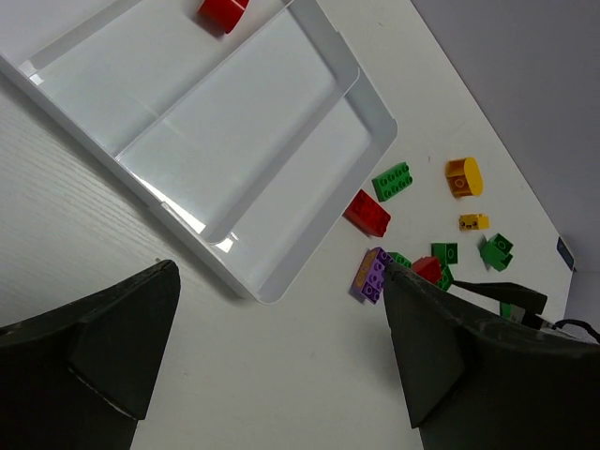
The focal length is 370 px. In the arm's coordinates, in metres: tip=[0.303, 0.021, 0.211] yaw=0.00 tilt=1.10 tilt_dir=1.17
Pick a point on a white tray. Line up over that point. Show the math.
White tray: at (247, 141)
Where the gripper would land: (143, 263)
Gap right in the image: about 0.092 m
Gap up in the image: about 0.120 m
Image right, in the arm's axes = (cos(yaw), sin(yaw)) = (cos(0.00), sin(0.00)) = (1.000, 0.000)
Image up, in the arm's axes = (-sin(yaw), cos(yaw)) = (0.000, 1.000)
Move = gap right * image right + gap up * image up = 0.092 * (1.000, 0.000) + 0.120 * (0.000, 1.000) = (0.092, 0.120) m
New position = tip + move = (0.303, 0.021) + (0.092, 0.120) = (0.395, 0.141) m
Length of the move = sqrt(0.092^2 + 0.120^2) = 0.151 m
Lined up already (within 0.02 m)? 0.151 >= 0.02, so no
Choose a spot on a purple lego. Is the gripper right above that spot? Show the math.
Purple lego: at (367, 285)
Where the gripper would land: (143, 263)
Gap right in the image: about 0.247 m
Gap up in the image: about -0.027 m
Image right, in the arm's axes = (cos(yaw), sin(yaw)) = (cos(0.00), sin(0.00)) = (1.000, 0.000)
Image up, in the arm's axes = (-sin(yaw), cos(yaw)) = (0.000, 1.000)
Move = gap right * image right + gap up * image up = 0.247 * (1.000, 0.000) + (-0.027) * (0.000, 1.000) = (0.247, -0.027) m
New position = tip + move = (0.303, 0.021) + (0.247, -0.027) = (0.550, -0.006) m
Length of the move = sqrt(0.247^2 + (-0.027)^2) = 0.248 m
Lined up (within 0.02 m)? 0.248 >= 0.02, so no
